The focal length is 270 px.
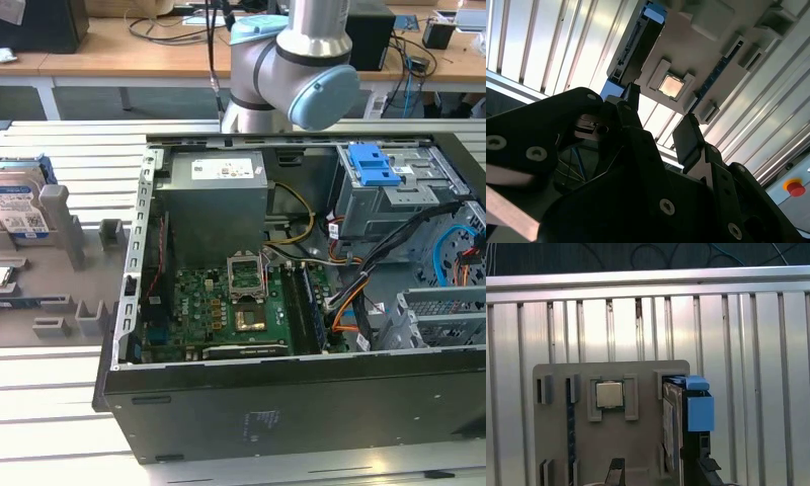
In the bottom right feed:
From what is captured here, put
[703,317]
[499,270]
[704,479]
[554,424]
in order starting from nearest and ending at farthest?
[704,479] → [554,424] → [703,317] → [499,270]

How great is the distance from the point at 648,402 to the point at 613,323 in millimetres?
116

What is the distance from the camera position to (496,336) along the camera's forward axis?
35.2 cm

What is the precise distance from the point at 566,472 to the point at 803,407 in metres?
0.330

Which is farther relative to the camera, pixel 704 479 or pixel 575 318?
pixel 575 318

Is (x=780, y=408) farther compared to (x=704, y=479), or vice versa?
(x=780, y=408)

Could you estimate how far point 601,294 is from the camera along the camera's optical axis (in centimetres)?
36.1

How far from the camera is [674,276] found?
36.5cm

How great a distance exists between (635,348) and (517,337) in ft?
0.524

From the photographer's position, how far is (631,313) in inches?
14.26

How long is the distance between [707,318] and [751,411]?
141 millimetres

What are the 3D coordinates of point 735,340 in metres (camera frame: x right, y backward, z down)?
(0.122, -0.369, -0.034)

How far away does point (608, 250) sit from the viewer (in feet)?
3.934

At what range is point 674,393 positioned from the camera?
23.5 cm

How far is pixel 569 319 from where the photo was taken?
357 mm

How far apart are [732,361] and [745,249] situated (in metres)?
1.075

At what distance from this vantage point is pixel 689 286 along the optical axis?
0.368 meters

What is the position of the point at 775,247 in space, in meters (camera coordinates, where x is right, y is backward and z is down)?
(0.596, -1.248, -0.551)

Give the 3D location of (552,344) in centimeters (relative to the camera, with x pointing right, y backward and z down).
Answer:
(-12.9, -35.9, -2.8)

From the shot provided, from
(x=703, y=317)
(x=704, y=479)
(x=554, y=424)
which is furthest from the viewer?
(x=703, y=317)

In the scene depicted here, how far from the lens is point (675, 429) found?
22.9 centimetres

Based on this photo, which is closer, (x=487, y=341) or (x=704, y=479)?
(x=704, y=479)

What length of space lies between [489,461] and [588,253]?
1.055 metres
